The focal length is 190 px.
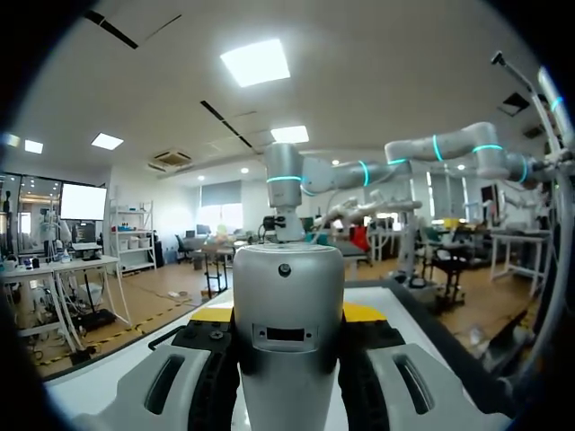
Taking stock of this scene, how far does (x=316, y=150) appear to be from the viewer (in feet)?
12.618

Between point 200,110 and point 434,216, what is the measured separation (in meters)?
5.536

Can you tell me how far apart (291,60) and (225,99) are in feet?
3.338

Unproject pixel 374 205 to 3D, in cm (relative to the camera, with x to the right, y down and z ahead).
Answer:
(68.9, -14.2, 148.8)

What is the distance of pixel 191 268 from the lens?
13.644 feet

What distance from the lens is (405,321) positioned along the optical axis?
0.353m

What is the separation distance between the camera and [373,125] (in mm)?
2726

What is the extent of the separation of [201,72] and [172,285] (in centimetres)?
330.5

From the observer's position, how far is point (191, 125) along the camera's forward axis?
2409mm

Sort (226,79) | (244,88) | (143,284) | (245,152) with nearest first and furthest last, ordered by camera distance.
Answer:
(226,79)
(244,88)
(143,284)
(245,152)

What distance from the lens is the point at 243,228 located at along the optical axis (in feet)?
16.453

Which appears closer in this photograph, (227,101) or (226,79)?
(226,79)

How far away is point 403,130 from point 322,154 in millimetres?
1867

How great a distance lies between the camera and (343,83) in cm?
176.1

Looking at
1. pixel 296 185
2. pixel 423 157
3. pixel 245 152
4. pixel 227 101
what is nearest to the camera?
pixel 296 185

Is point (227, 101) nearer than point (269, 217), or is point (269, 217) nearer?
point (269, 217)

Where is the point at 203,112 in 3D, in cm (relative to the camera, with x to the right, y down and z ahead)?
(-125.1, -155.0, 215.8)

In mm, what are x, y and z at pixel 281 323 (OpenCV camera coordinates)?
(-4, 41, 68)

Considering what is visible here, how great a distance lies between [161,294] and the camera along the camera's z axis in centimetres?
227.6

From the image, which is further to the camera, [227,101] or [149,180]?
[149,180]

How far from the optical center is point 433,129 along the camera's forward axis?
2.490 meters

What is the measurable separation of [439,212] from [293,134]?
13.313 feet

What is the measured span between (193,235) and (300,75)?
507.7 cm
